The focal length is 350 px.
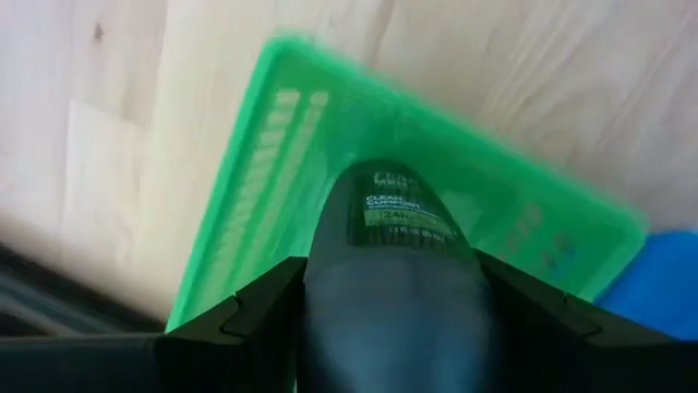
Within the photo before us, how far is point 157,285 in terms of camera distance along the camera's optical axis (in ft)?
0.689

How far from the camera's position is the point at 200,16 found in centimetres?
14.9

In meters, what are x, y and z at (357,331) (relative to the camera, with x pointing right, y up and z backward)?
(0.001, -0.025, -0.067)

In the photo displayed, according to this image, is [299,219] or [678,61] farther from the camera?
[299,219]

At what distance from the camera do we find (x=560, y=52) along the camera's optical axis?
128mm

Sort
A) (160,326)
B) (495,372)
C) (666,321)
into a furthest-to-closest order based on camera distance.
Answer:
(160,326) > (666,321) > (495,372)

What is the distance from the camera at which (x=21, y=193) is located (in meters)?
0.205

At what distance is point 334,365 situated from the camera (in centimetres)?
6.6

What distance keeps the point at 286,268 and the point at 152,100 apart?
0.127 meters

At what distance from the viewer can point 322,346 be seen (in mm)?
69

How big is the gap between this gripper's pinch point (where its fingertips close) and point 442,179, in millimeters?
58

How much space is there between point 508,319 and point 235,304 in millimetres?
60

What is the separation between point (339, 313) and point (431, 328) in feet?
0.059

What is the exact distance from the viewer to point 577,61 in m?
0.128

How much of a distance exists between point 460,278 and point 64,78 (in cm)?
20.6

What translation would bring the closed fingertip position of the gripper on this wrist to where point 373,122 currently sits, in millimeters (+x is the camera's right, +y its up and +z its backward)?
(-1, 52, -39)

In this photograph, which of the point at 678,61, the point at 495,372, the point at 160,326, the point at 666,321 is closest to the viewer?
the point at 495,372

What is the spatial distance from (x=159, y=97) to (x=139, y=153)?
0.109 feet

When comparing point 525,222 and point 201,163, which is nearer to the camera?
point 525,222

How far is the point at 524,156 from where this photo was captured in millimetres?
143

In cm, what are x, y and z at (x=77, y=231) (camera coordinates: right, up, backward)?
(-16.3, -1.9, -20.7)

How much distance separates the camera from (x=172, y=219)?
7.49 inches

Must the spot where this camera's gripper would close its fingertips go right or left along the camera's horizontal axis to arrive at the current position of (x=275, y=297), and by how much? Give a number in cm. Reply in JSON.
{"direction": "left", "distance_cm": 2.6}

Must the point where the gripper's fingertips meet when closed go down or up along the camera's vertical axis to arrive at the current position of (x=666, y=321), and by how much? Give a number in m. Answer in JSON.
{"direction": "down", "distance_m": 0.034}

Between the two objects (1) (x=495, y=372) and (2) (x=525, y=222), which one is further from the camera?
(2) (x=525, y=222)

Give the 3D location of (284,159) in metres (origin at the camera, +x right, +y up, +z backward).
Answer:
(-0.031, 0.019, -0.163)

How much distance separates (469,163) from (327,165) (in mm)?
61
